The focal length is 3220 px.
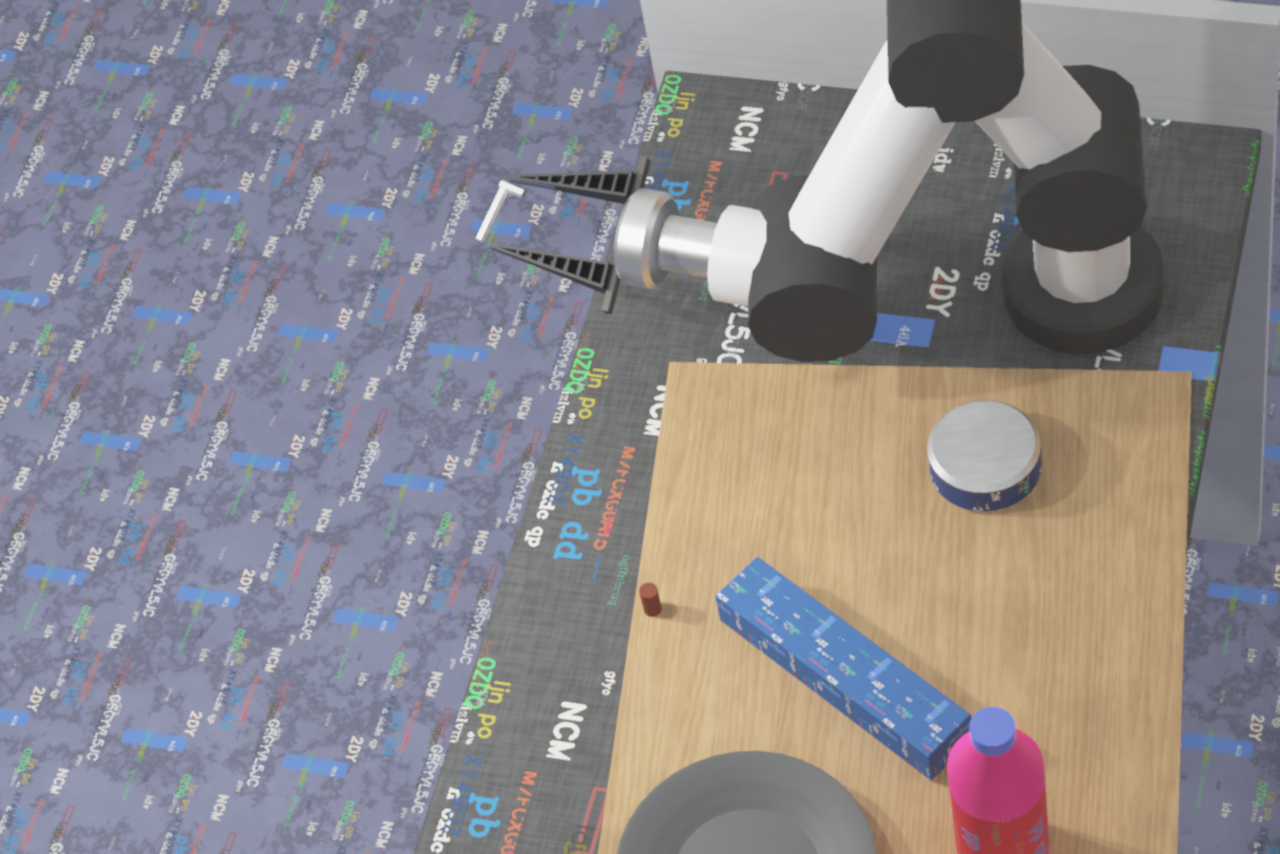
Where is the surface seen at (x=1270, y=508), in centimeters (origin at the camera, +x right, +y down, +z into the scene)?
(61.1, 7.9, 311.9)

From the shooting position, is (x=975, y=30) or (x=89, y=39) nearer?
(x=975, y=30)

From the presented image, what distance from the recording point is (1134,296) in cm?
248.4

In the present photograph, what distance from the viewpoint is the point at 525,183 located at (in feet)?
8.13

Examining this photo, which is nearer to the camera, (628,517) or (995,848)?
(995,848)

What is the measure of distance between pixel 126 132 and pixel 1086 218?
1.54 meters

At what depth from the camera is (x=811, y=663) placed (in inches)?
91.55

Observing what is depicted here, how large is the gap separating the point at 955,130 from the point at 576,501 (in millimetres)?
464

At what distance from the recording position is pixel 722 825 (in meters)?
2.29

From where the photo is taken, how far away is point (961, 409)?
8.005 feet

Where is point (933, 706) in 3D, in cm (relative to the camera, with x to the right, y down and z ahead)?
(20.9, 19.9, 229.1)

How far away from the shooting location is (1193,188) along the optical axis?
258.3 centimetres

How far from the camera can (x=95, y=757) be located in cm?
313.1

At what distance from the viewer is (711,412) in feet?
8.25

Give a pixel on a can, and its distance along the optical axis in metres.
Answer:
(984, 456), 2.412 metres

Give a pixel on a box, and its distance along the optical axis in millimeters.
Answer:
(843, 667), 2320 millimeters

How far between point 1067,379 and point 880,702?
33.9cm

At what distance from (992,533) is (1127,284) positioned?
0.23 metres

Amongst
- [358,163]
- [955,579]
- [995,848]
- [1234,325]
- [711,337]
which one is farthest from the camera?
[358,163]
